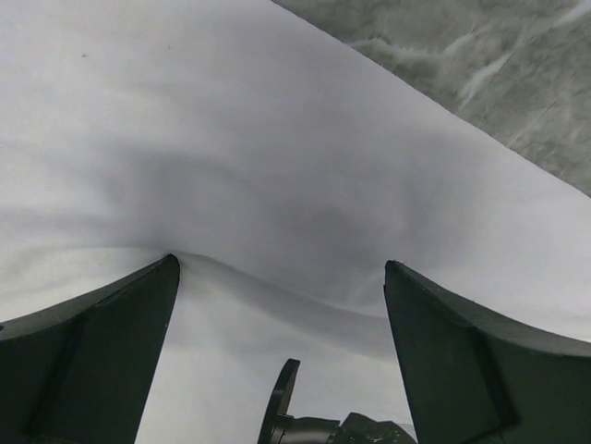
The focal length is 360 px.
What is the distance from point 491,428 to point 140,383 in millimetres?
100

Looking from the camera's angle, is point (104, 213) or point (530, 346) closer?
point (530, 346)

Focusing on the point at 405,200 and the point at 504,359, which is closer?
the point at 504,359

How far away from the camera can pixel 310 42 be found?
121mm

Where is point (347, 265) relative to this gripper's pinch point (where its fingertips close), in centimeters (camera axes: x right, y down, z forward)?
(3.0, 0.1, 1.1)

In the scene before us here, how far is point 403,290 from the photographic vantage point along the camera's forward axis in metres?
0.124

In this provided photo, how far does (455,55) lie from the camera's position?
5.00 inches

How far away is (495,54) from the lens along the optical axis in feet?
0.421

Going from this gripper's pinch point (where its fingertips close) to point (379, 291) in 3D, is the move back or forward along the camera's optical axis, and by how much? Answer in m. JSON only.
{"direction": "forward", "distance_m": 0.020}

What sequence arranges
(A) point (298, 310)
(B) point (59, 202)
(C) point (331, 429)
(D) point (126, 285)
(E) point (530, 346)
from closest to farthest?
1. (E) point (530, 346)
2. (D) point (126, 285)
3. (B) point (59, 202)
4. (A) point (298, 310)
5. (C) point (331, 429)

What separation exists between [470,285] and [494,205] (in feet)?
0.136

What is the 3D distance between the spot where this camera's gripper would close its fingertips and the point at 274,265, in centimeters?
0.8

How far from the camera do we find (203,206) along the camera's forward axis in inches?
5.60

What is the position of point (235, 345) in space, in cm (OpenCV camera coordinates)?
(-2.8, 5.9, 17.5)

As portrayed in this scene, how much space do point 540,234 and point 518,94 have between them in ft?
0.221

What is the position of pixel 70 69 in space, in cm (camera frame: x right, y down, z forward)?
(-7.3, -5.0, 11.6)

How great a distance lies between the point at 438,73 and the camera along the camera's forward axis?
0.424 ft

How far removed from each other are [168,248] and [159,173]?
0.032 meters

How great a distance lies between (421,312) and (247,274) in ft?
0.254

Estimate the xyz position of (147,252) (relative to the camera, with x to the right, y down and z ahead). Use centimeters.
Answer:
(-6.1, 1.1, 14.9)

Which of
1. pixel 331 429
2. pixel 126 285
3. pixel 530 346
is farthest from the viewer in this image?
pixel 331 429

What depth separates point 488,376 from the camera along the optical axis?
2.73 inches

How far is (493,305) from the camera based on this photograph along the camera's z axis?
0.593 ft

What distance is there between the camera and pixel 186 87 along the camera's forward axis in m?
0.122

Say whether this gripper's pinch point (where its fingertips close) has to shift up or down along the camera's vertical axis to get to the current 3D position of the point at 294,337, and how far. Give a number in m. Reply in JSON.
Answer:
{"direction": "down", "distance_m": 0.037}

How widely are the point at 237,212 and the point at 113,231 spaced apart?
5.0 cm

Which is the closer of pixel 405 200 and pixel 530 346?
pixel 530 346
